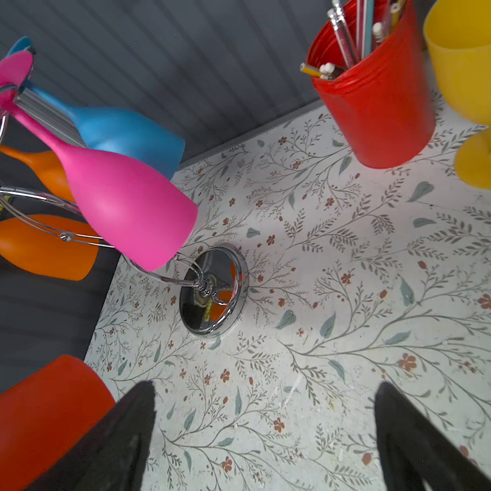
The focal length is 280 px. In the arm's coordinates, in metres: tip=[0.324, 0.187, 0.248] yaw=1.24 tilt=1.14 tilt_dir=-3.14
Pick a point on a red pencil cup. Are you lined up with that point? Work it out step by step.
Red pencil cup: at (377, 99)
Going straight down, the gripper lands at: (407, 414)
Error right in the image ≈ 0.065 m (measured in the arm's xy plane; from this camera angle, the point appears left of the landing spot)
Error up in the image ≈ 0.257 m
Image right, in the arm's axes = (cos(yaw), sin(yaw)) = (cos(1.24), sin(1.24)) = (0.325, 0.946)
Image up, in the arm's axes = (-sin(yaw), cos(yaw)) = (-0.946, 0.325)
Move = error right × image right + error up × image up = 0.065 × (0.325, 0.946) + 0.257 × (-0.946, 0.325) = (-0.222, 0.145) m
New position = tip + move = (0.324, 0.187) + (-0.222, 0.145) = (0.102, 0.332) m
Distance to move = √((-0.222)² + 0.145²) = 0.265 m
Lined up (within 0.02 m)? 0.265 ≥ 0.02, so no
